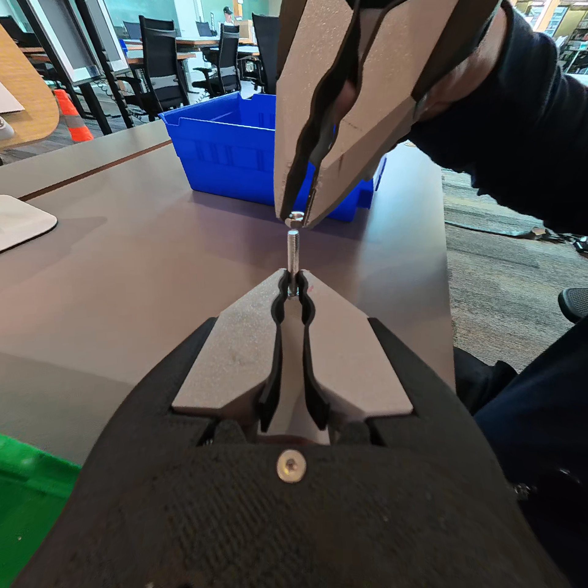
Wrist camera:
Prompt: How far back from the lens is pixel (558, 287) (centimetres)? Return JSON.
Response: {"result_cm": 137.3}

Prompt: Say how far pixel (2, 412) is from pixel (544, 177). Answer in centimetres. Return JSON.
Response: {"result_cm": 46.8}

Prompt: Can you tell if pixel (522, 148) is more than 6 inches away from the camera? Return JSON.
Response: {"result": true}

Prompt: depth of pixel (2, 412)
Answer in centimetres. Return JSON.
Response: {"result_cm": 16.5}

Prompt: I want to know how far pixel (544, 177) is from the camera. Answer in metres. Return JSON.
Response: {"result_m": 0.226}

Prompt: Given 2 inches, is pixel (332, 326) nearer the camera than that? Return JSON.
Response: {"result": false}

